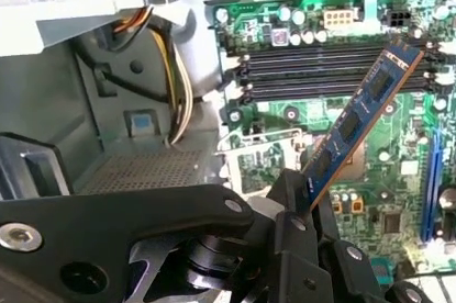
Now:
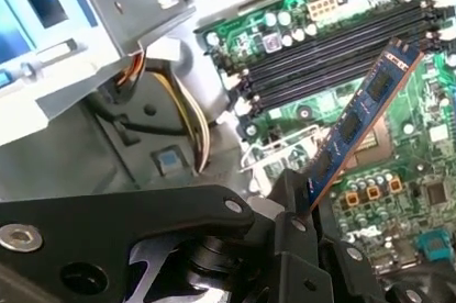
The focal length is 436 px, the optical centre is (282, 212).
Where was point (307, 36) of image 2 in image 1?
[315, 41]
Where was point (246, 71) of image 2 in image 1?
[247, 57]
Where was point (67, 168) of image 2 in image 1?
[37, 103]
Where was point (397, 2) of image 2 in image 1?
[405, 35]
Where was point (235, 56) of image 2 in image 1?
[239, 39]
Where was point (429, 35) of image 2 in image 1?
[426, 75]
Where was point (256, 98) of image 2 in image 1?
[249, 86]
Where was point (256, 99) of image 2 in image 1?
[249, 87]
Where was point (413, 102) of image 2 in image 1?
[395, 133]
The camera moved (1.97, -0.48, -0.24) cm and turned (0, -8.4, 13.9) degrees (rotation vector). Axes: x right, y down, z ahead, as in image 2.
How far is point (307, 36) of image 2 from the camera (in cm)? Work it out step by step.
Match in image 1: (315, 41)
Lens distortion: small
Without the rotation = (315, 41) rotated by (0, 8.4, -13.9) degrees = (337, 28)
Shift in x = 337 − 307 = 30 px
Pixels from centre = 337 − 282 = 55 px
Depth = (focal length × move right − pixels from centre × move ahead) ÷ shift = (436 × 1.97 − 55 × (-0.24)) ÷ 30 = (858.92 − (-13.2)) ÷ 30 = 872.12 ÷ 30 = 29.1 cm
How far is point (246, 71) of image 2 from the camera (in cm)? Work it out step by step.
Match in image 1: (247, 57)
Lens distortion: small
Without the rotation = (247, 57) rotated by (0, 8.4, -13.9) degrees = (274, 63)
Shift in x = 274 − 246 = 28 px
Pixels from centre = 274 − 282 = -8 px
Depth = (focal length × move right − pixels from centre × move ahead) ÷ shift = (436 × 1.97 − (-8) × (-0.24)) ÷ 28 = (858.92 − 1.92) ÷ 28 = 857 ÷ 28 = 30.6 cm
